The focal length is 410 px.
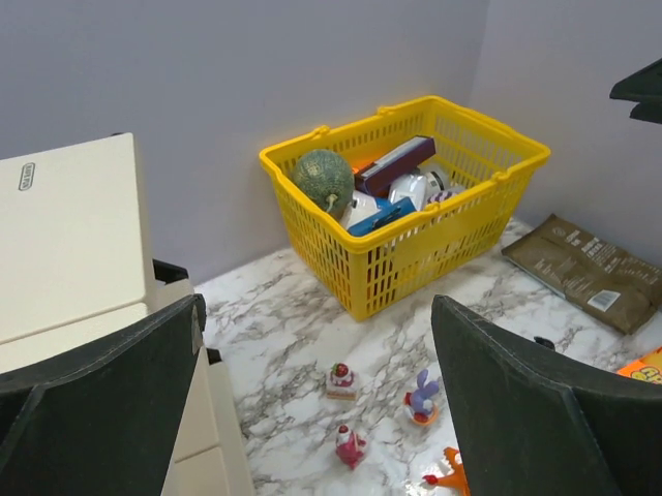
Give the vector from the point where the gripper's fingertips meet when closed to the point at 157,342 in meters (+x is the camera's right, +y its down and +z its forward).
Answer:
(-0.042, 0.006, -0.038)

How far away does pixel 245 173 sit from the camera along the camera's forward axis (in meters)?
0.76

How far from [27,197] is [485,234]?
738mm

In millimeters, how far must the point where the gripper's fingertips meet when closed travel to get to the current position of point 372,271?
506

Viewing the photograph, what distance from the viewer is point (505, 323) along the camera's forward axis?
0.74 metres

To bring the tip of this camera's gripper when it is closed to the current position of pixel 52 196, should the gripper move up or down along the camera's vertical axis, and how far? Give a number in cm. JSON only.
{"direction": "up", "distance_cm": 6.5}

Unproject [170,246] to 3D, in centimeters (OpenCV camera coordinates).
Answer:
(-30.8, -1.2, 76.1)

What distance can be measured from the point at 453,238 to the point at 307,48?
422mm

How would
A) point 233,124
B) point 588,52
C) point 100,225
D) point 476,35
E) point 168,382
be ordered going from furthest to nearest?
point 476,35
point 588,52
point 233,124
point 100,225
point 168,382

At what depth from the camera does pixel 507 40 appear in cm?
85.9

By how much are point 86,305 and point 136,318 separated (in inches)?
1.43

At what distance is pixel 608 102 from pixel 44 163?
0.89m

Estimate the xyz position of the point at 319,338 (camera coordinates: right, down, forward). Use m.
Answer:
(-0.027, 0.155, 0.735)

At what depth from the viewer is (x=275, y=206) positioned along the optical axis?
0.85 metres

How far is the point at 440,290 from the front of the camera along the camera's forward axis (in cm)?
80.7

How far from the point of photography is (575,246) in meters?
0.83

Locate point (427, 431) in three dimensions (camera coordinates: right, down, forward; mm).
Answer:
(141, 269, 607)

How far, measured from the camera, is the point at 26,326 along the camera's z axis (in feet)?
0.77

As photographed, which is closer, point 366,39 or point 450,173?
point 366,39

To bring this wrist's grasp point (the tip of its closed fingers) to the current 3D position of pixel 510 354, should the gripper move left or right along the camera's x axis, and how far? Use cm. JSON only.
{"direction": "right", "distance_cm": 4.4}

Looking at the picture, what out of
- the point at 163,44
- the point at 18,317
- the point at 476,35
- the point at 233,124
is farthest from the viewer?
the point at 476,35

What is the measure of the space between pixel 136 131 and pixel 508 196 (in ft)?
2.13

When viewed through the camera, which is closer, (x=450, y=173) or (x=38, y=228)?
(x=38, y=228)

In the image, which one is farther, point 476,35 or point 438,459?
point 476,35

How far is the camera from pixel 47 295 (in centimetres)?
25.0

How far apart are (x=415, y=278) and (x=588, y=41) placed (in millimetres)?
538

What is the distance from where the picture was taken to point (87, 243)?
0.933ft
